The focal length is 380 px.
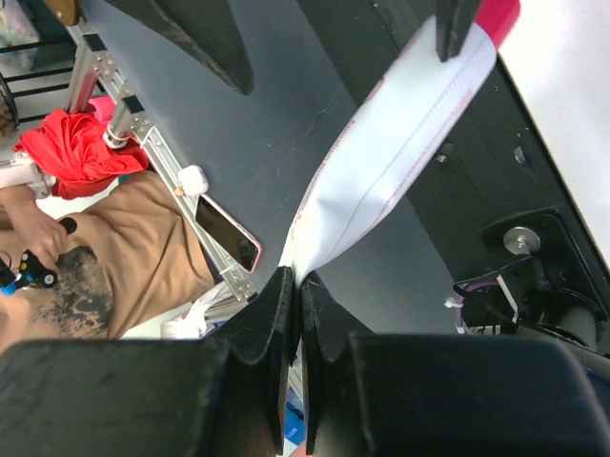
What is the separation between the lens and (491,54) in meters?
0.134

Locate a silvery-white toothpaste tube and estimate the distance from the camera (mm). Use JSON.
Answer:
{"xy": [400, 143], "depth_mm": 131}

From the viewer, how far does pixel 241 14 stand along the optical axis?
1.442 feet

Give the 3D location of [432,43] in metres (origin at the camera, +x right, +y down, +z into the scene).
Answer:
(0.045, -0.065, 0.131)

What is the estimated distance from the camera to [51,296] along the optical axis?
87.7 centimetres

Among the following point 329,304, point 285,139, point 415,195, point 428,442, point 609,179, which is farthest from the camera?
point 285,139

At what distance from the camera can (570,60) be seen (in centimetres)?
27.3

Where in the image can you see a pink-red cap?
[498,13]

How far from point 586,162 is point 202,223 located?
569 millimetres

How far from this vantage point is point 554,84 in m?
0.285

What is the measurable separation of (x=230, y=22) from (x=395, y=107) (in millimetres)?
64

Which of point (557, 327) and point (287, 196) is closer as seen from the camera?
point (557, 327)

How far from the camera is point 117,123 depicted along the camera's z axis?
699 mm

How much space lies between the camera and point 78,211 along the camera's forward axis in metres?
0.946

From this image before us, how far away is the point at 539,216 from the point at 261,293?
31.3cm

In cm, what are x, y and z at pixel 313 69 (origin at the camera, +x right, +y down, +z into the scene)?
(1.1, -17.4, 41.2)

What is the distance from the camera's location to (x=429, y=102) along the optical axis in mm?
131

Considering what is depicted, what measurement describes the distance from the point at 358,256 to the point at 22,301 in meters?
0.806

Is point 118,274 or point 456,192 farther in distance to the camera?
point 118,274
